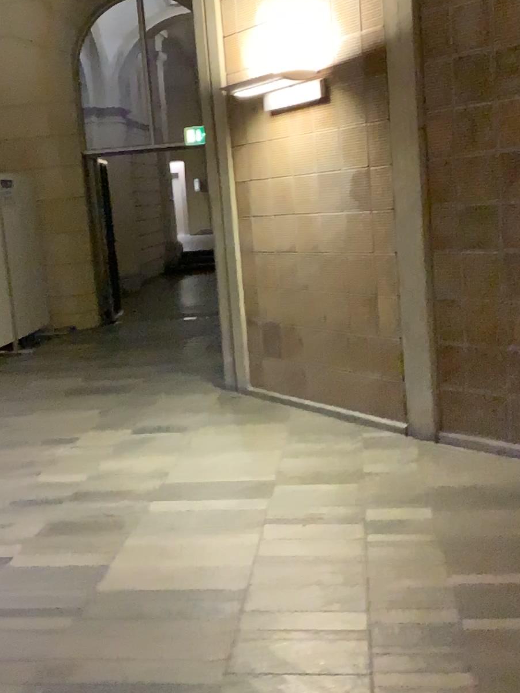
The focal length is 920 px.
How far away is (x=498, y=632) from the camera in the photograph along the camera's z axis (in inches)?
119

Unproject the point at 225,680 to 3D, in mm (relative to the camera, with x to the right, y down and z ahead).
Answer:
(-106, 1021, 2846)

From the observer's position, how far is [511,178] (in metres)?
4.64

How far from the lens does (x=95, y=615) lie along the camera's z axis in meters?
3.32

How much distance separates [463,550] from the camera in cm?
371

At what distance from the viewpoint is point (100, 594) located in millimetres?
3501

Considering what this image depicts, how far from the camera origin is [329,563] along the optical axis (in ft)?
12.1

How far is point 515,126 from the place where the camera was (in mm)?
4571

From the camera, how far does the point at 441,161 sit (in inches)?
194

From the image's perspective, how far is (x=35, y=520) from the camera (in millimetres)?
4345

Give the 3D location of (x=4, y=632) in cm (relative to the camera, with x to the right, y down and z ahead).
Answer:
(-89, 100, 322)
